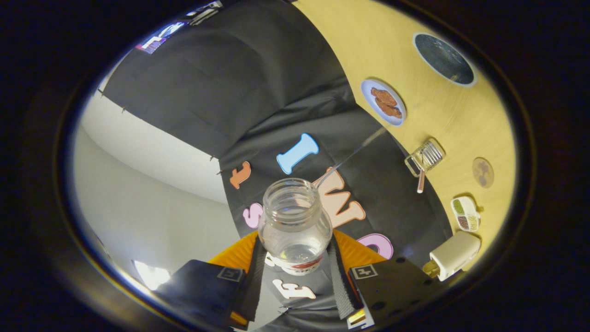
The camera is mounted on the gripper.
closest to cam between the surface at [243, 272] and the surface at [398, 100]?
surface at [243, 272]

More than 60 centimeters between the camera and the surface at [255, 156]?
Yep.

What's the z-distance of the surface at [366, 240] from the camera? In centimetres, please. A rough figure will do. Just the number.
62

